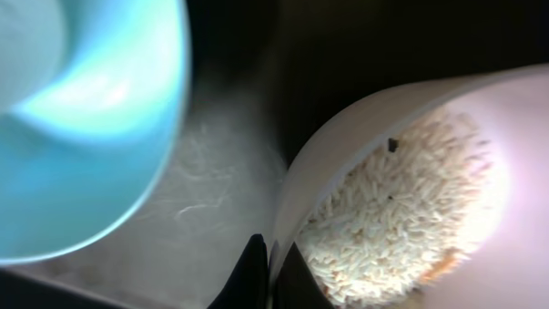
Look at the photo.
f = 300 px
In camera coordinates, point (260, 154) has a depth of 0.124 metres.
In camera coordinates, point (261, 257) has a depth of 0.076 metres.
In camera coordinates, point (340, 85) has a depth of 0.114 metres.
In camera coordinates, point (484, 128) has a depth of 0.111 metres.
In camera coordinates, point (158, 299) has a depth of 0.153 metres.
